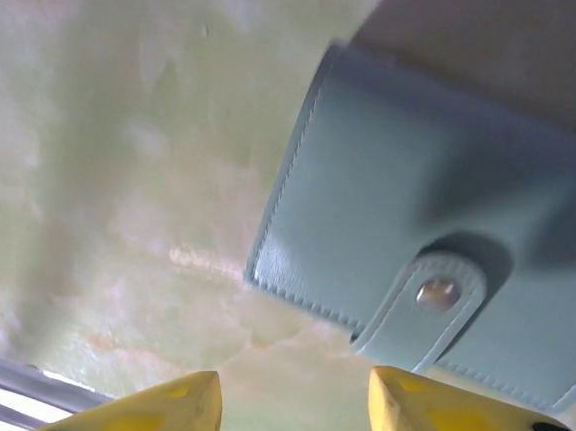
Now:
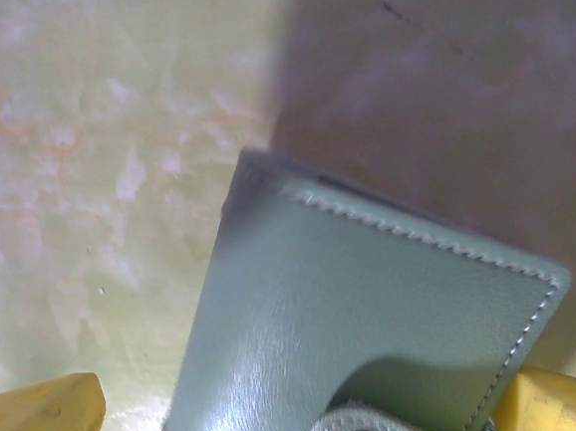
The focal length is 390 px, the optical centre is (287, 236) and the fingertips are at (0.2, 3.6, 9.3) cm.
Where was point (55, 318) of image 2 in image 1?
[139, 53]
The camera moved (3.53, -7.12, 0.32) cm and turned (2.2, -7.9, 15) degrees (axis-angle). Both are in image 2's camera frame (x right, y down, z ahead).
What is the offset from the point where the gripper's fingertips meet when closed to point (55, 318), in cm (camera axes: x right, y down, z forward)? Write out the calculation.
In image 1: (139, 53)
Lens distortion: small
With the camera's turn undone = (139, 53) rotated by (-2.2, 7.9, -15) degrees = (162, 114)
Disparity in y = 114 - 318 = -204 px
Pixels from centre = 114 - 236 = -122 px
Depth = (focal length * move down - pixels from centre * move ahead) / disparity = (390 * (-7.12) - (-122) * 0.32) / (-204) = (-2776.8 - (-39.04)) / (-204) = -2737.76 / (-204) = 13.4 cm
Right of the camera = (x - centre x) * depth / focal length = (55 - 287) * 13.4 / 390 = -8.0 cm
Down from the camera = (y - centre y) * depth / focal length = (318 - 236) * 13.4 / 390 = 2.8 cm
Offset = (right, down, depth) - fingertips = (-8.0, 2.8, 13.4) - (0.2, 3.6, 9.3) = (-8.2, -0.8, 4.1) cm
Is that point where the fingertips would close? no
